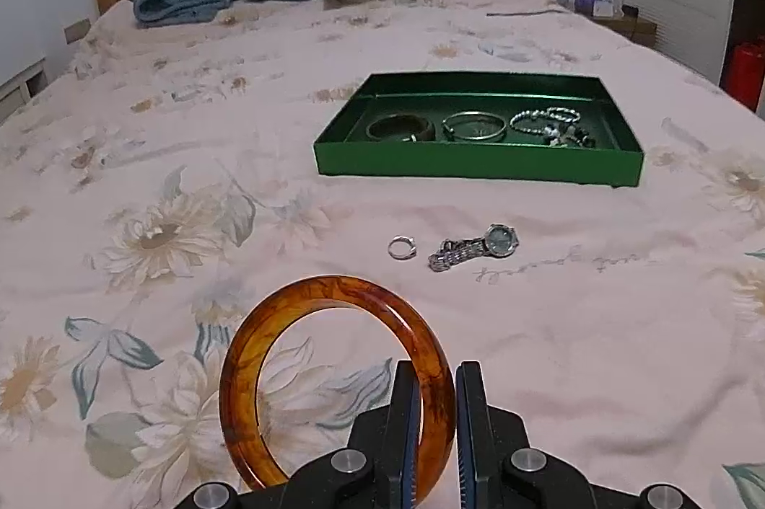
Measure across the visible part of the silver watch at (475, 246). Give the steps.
Physical span ≈ 6.4 cm
Opposite edges: (430, 256), (517, 237)
Span in pixels = √((517 - 430)² + (256 - 237)²) = 89 px
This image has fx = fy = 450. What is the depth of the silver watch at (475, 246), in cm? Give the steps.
Distance = focal length × physical span / span in pixels = 450 × 6.4 / 89 = 32.4 cm
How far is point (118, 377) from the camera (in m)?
0.227
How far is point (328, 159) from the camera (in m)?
0.391
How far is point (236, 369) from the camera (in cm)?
11.2
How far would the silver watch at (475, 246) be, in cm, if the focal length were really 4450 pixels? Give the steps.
Distance = focal length × physical span / span in pixels = 4450 × 6.4 / 89 = 320.0 cm
